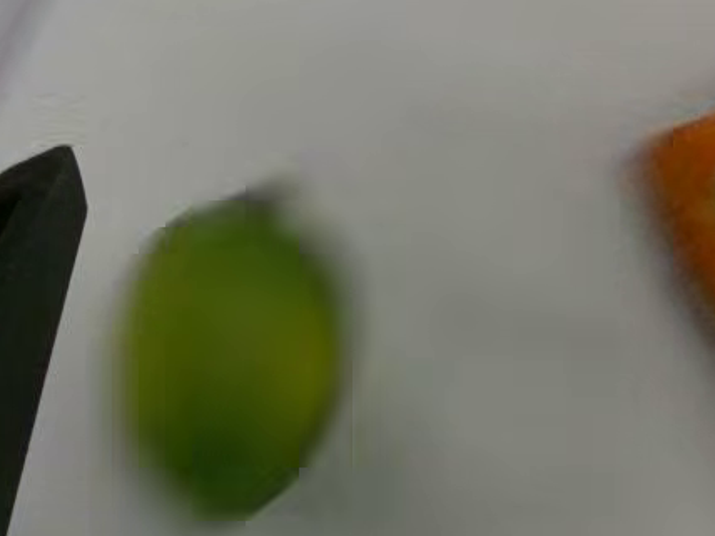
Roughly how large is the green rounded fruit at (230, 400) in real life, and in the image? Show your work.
True span ≈ 8.5 cm
Edge pixels: (230, 199), (230, 518)
Span in pixels = 518 - 199 = 319 px
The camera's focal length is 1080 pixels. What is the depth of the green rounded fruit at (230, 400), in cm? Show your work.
Depth = focal length · true span / span in pixels = 1080 · 8.5 / 319 = 28.8 cm
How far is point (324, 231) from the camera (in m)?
0.326
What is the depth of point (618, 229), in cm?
28.7
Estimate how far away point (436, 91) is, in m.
0.324
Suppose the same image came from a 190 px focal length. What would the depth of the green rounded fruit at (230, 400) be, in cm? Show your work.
Depth = focal length · true span / span in pixels = 190 · 8.5 / 319 = 5.1 cm
